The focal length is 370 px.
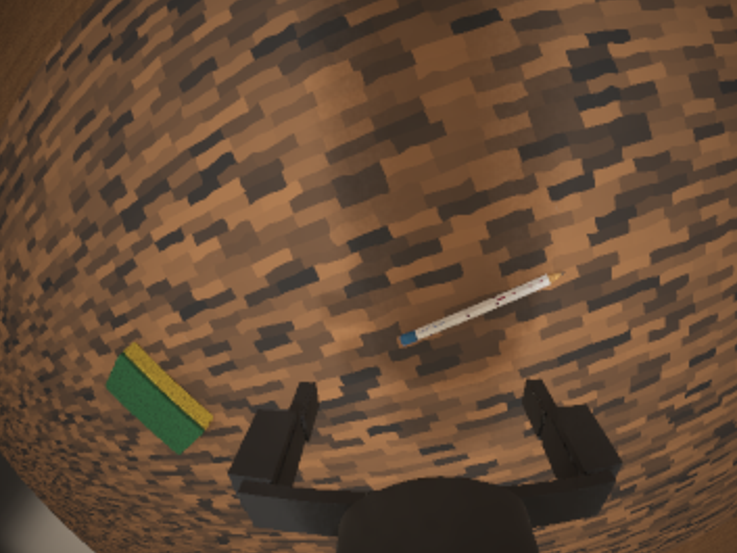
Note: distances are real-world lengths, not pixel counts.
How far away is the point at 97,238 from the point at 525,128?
1.232 feet

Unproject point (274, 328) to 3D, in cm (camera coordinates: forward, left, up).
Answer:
(29.1, 7.6, -4.2)

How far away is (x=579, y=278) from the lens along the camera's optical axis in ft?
0.77

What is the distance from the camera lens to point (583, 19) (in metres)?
0.17

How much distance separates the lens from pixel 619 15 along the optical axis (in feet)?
0.54

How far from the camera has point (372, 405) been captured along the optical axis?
0.30 metres

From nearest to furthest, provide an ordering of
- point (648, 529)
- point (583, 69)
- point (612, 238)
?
point (583, 69), point (612, 238), point (648, 529)

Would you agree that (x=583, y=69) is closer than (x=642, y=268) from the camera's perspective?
Yes

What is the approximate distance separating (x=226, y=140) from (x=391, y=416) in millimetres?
258

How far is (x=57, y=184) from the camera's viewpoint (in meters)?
0.28

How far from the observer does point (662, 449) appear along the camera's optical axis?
0.28m

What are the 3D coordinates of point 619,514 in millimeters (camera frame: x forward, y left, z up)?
(330, -317, -310)

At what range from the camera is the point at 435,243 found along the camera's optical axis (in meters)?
0.24

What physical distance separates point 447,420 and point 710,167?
0.30 meters

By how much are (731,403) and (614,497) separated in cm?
18.0

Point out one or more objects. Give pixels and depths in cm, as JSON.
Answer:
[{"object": "pencil", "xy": [479, 307], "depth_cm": 24.9}, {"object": "sponge", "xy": [157, 399], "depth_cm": 31.6}]

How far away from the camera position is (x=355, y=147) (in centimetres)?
23.0

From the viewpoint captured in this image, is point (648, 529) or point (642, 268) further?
point (648, 529)
